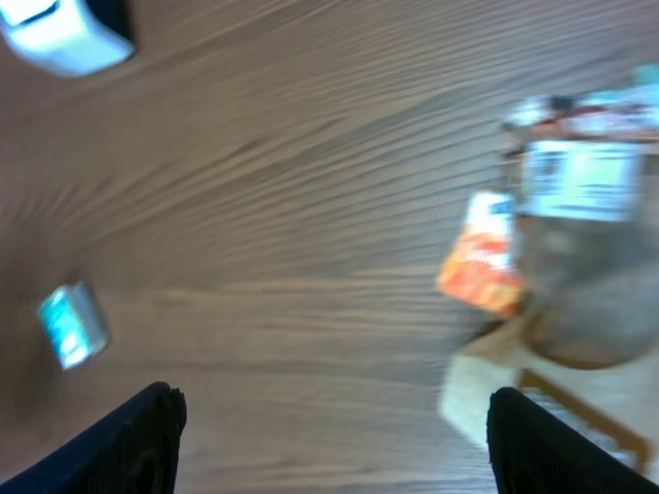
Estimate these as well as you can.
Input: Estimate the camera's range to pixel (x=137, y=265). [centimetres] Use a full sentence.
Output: Pixel (x=137, y=265) sits 45.2 centimetres from the camera.
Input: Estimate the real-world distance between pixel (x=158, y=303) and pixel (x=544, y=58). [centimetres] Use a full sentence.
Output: Pixel (x=158, y=303) and pixel (x=544, y=58) are 39.1 centimetres apart.
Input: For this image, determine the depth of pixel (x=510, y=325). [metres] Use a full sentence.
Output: Looking through the camera, pixel (x=510, y=325) is about 0.270 metres away.
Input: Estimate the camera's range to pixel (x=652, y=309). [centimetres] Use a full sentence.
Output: The estimated depth of pixel (x=652, y=309) from the camera is 20.0 centimetres.
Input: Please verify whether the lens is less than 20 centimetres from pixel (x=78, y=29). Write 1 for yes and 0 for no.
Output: 0
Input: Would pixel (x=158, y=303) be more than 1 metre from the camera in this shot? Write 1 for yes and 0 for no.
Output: 0
